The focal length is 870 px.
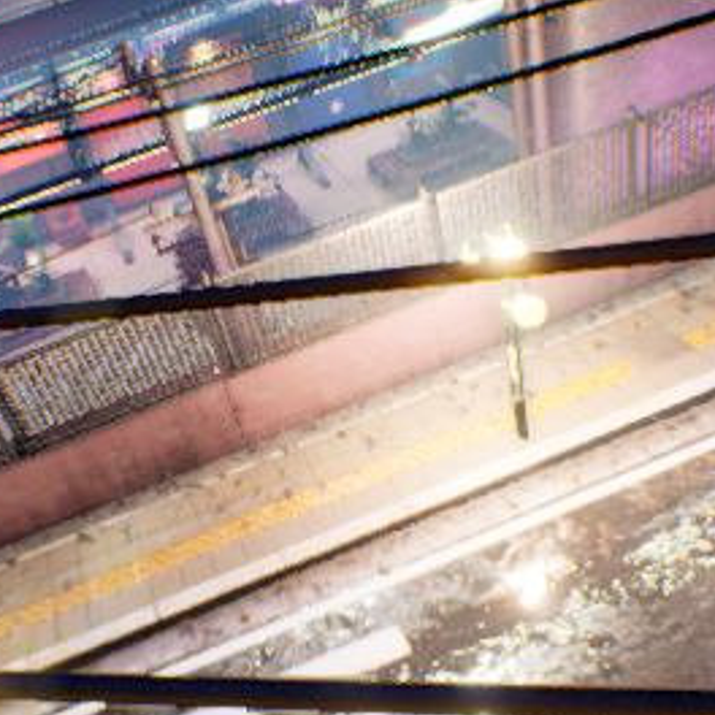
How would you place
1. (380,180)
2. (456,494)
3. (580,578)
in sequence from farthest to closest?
(380,180) → (456,494) → (580,578)

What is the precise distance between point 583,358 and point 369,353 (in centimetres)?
248

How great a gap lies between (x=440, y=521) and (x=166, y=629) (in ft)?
9.92

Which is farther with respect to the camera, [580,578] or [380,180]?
[380,180]

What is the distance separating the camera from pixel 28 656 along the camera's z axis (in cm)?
827

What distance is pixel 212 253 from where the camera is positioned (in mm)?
11134

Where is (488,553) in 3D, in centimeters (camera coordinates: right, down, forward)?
(126, 197, 855)

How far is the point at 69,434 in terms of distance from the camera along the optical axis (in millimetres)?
9199

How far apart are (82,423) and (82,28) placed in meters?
23.3

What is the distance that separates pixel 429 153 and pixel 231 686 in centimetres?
2818

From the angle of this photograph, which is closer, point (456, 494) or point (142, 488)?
point (456, 494)

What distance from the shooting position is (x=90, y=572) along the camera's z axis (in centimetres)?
906

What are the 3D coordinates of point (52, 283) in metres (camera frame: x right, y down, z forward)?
(-9.67, -2.25, 26.80)

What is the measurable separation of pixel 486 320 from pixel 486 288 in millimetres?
438

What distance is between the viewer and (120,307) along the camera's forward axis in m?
1.58

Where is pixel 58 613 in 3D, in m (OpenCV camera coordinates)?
(-3.17, 2.71, 8.67)

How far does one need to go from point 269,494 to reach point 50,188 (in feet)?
34.0

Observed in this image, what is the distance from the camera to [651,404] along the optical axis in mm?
9515

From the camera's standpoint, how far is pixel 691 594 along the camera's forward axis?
7.77 m

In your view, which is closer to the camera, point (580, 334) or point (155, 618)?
point (155, 618)

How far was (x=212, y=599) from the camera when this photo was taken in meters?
8.50

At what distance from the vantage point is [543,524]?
8735 mm

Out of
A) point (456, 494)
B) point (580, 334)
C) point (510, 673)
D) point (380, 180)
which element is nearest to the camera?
point (510, 673)
